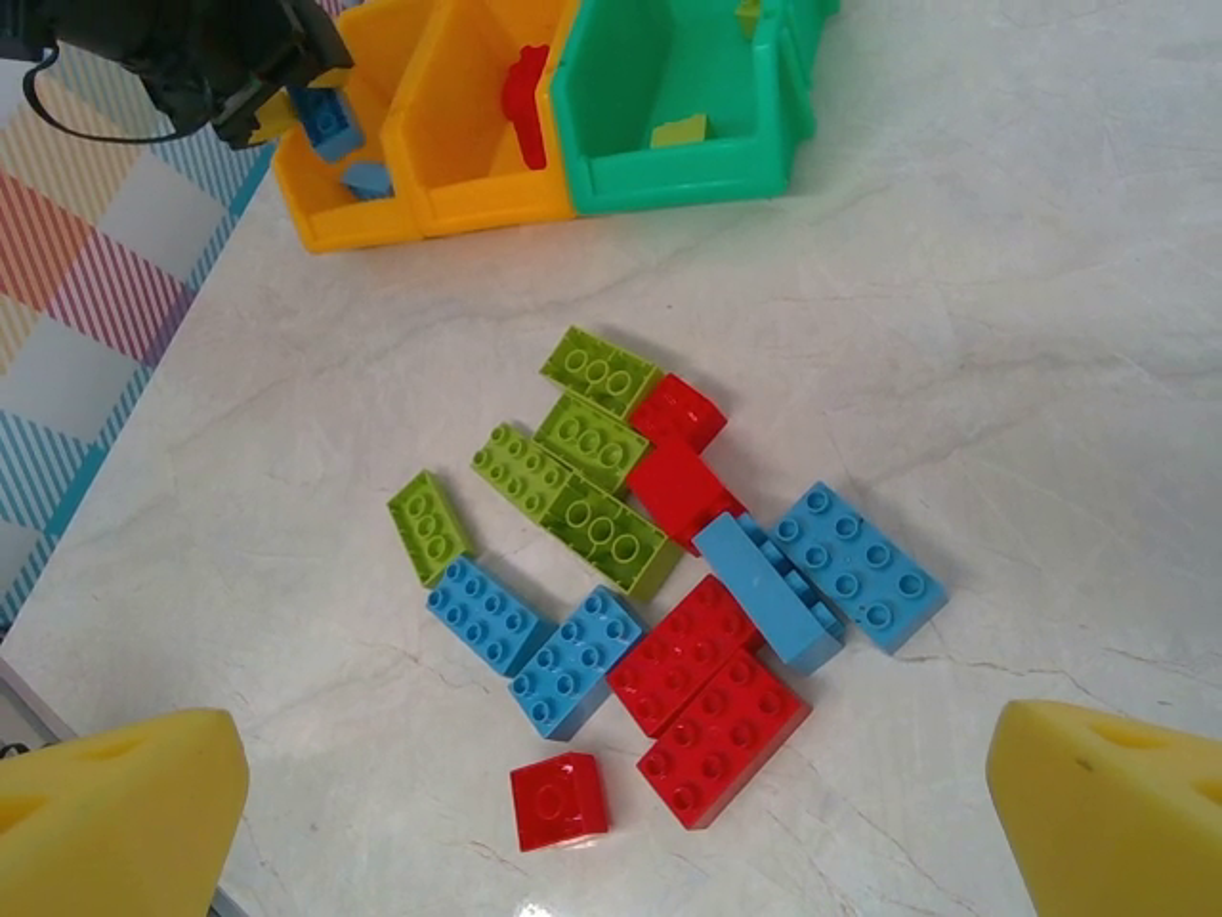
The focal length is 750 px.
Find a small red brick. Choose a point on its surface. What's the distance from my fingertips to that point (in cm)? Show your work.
Where the fingertips would meet: at (614, 744), depth ≈ 9.3 cm
Small red brick: at (558, 799), depth ≈ 30.2 cm
Forward = object depth - fingertip depth = 30.2 - 9.3 = 20.9 cm
Right of the fingertips ≈ -1.9 cm
Down from the fingertips ≈ 10.1 cm
Straight-line distance = √(forward² + right² + down²) = √(20.9² + (-1.9)² + 10.1²) = 23.3 cm
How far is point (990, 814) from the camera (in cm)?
24.9
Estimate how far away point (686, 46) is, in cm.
47.1
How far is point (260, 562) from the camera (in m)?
0.48
